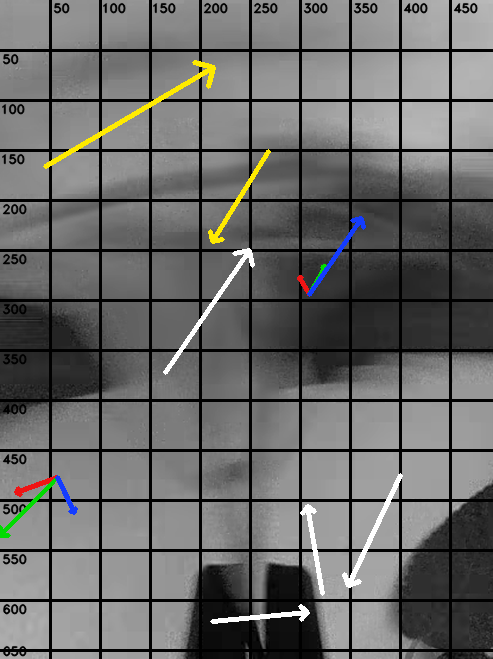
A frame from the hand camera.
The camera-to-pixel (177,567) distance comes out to 11 cm.
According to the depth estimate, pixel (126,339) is 10 cm from the camera.
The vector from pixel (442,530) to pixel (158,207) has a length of 12 cm.
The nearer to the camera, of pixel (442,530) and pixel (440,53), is pixel (440,53).
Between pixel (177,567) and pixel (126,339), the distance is 6 cm.
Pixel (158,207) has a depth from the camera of 10 cm.
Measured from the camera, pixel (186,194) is 10 cm away.
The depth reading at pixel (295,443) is 12 cm.
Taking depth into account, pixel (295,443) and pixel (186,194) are 7 cm apart.
